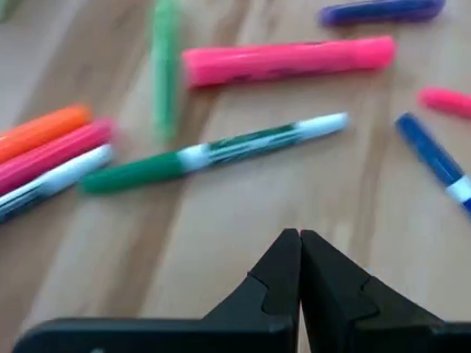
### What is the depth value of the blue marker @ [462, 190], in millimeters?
194 mm.

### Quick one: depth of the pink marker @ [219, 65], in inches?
7.2 in.

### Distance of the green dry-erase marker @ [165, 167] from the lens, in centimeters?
16.9 cm.

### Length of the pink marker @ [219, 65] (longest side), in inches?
4.8 in.

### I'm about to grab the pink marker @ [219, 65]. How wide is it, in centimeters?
1.7 cm.

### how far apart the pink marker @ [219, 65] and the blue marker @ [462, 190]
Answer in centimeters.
14.7 cm.

